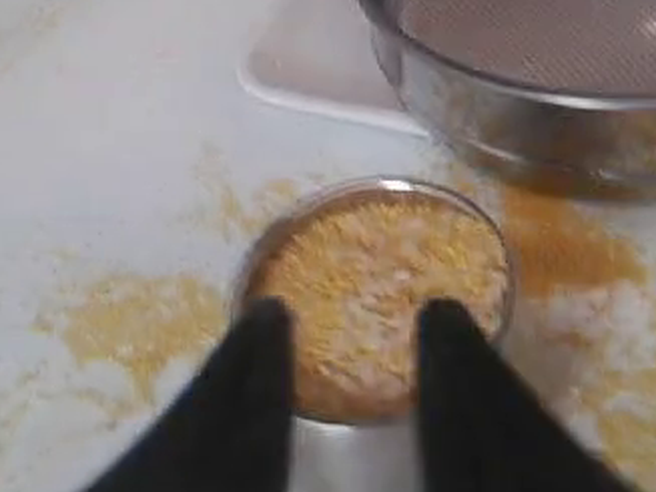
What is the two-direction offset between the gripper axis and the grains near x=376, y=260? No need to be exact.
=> Right 1cm; down 4cm.
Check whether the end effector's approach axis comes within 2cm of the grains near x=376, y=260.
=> No.
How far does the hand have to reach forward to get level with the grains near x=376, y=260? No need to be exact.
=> About 10cm.
